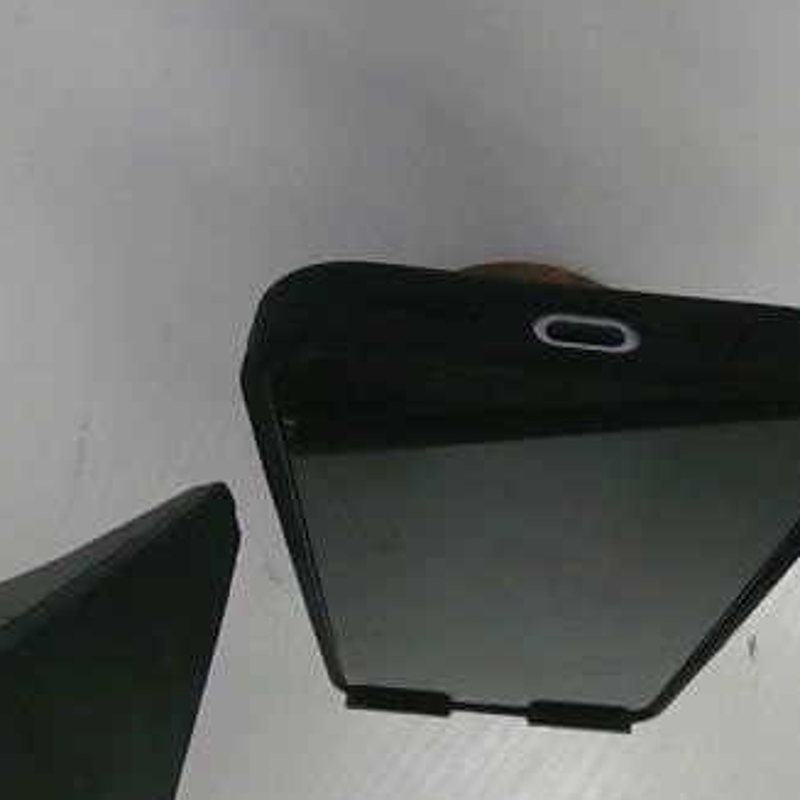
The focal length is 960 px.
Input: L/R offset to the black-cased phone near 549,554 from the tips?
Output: Right 0.5 cm.
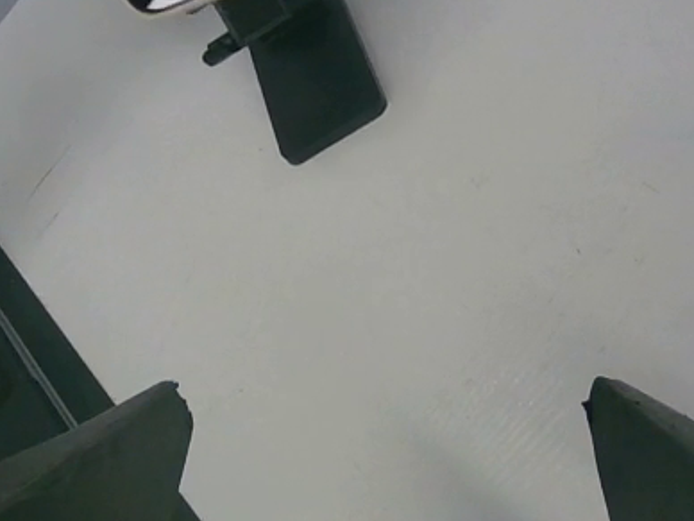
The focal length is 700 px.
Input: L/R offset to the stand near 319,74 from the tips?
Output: Left 4.5 cm.
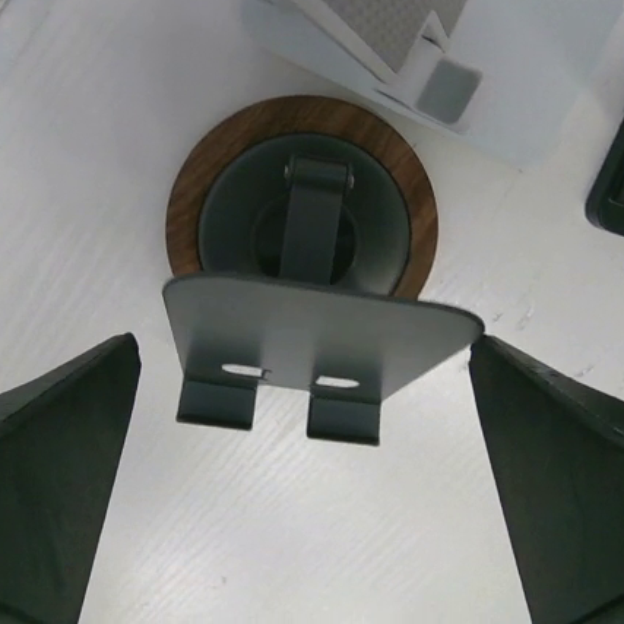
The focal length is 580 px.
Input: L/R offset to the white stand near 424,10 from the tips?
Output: Right 2.5 cm.
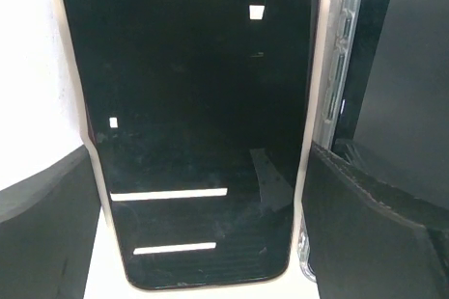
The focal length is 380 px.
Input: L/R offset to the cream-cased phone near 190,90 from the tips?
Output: Left 0.3 cm.
